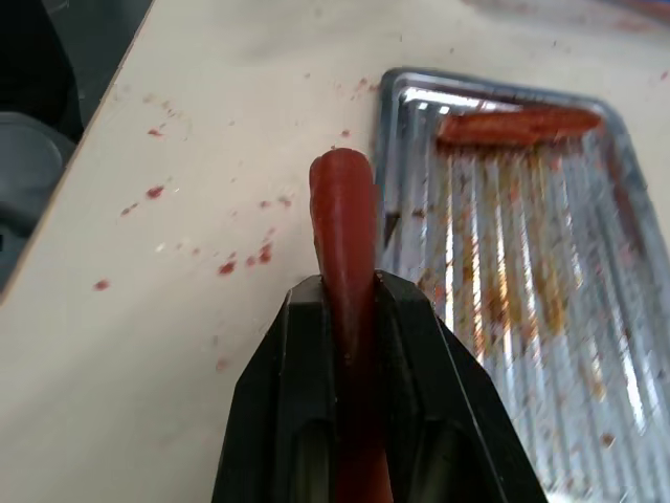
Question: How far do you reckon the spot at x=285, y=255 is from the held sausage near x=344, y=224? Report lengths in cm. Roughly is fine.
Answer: The vector from the spot at x=285, y=255 to the held sausage near x=344, y=224 has a length of 10 centimeters.

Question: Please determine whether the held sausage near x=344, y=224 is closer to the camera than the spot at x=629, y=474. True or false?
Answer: True.

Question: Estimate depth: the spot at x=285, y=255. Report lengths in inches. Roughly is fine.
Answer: The estimated depth of the spot at x=285, y=255 from the camera is 7 inches.

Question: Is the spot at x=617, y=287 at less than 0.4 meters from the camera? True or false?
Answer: True.

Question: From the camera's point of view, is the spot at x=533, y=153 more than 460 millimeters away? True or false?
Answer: False.

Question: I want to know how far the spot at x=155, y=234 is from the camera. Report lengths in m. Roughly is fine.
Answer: The distance between the lens and the spot at x=155, y=234 is 0.18 meters.

